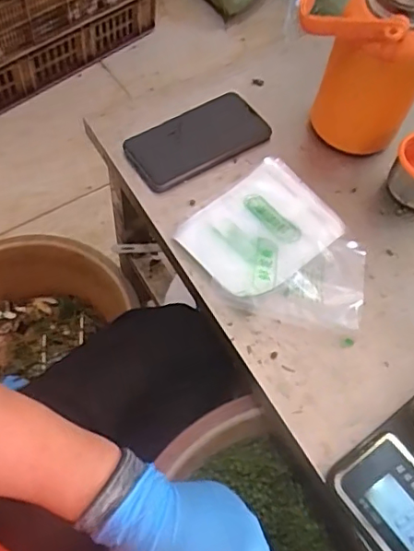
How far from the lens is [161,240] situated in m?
0.545

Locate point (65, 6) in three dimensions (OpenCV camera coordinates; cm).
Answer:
(-31.3, -59.8, 118.3)

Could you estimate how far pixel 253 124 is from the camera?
0.619 m

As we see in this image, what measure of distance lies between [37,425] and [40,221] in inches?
31.51

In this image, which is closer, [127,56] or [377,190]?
[377,190]

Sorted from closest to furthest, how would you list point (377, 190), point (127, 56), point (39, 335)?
point (377, 190), point (39, 335), point (127, 56)

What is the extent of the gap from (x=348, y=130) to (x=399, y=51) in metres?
0.108

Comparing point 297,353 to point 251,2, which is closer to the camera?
point 297,353

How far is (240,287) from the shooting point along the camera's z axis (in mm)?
494

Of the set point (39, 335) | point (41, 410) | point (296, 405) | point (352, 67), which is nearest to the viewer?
point (41, 410)

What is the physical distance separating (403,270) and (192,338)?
0.719 feet

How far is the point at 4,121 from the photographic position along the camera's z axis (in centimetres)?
124.3

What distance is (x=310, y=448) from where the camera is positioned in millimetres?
452

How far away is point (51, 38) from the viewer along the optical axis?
1215 mm

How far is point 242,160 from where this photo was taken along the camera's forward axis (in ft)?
1.973

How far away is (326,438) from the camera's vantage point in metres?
0.455

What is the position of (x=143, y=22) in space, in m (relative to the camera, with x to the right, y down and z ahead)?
(-0.167, -0.665, 1.406)

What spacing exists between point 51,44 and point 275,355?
104.0 centimetres

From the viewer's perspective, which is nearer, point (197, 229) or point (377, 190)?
point (197, 229)

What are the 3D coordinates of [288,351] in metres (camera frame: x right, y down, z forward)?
(0.071, 0.066, 0.488)

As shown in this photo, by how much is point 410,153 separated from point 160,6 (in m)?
1.225

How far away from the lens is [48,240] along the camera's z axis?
0.903m

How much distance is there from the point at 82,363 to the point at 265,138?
0.314 metres
